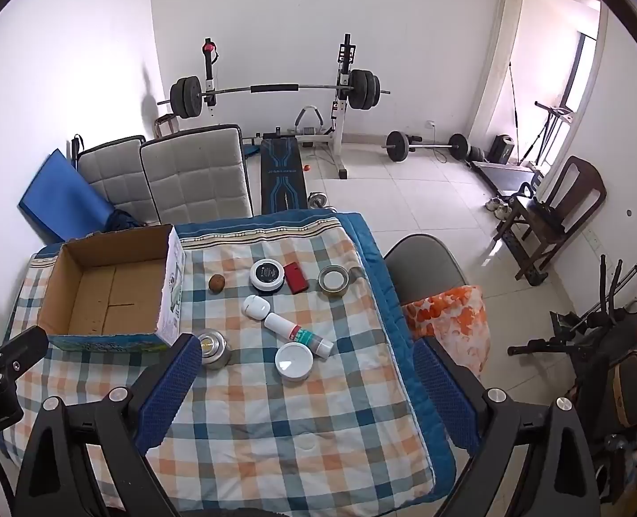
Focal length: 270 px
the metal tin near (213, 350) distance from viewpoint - 49cm
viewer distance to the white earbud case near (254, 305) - 58cm
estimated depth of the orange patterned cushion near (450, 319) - 52cm
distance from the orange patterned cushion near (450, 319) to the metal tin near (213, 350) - 50cm
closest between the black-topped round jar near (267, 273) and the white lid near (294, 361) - the white lid
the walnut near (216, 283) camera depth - 62cm
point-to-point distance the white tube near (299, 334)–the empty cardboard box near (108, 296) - 50cm
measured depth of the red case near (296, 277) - 64cm
